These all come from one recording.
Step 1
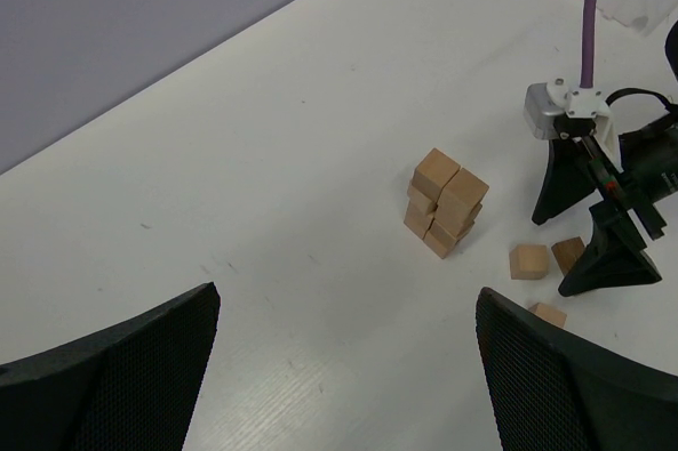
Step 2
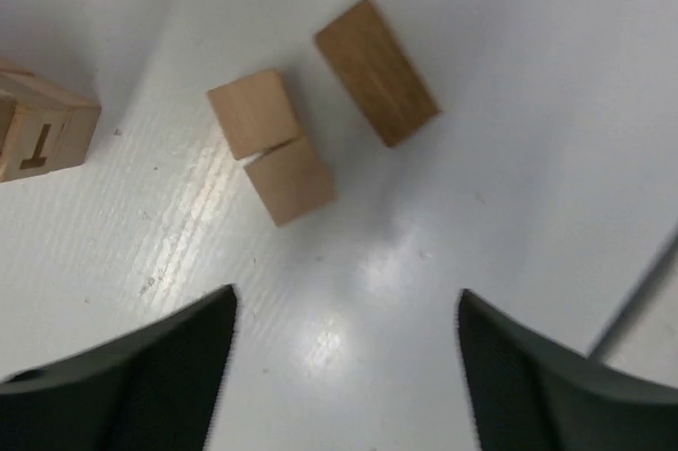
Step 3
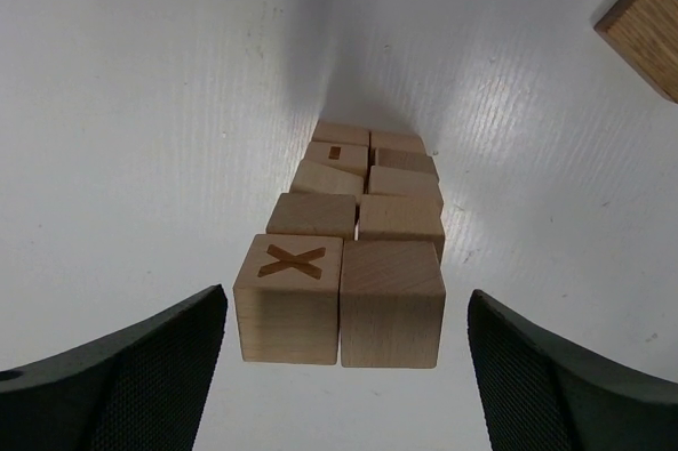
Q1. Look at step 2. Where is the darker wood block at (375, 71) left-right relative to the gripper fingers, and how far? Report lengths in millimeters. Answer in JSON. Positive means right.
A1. {"right_mm": 11}

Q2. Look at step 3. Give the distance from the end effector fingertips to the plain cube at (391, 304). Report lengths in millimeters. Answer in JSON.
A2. {"value_mm": 25}

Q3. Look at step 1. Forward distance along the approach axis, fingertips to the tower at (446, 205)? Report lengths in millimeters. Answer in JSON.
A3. {"value_mm": 200}

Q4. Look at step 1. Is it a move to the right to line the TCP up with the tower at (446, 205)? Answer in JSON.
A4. {"value": true}

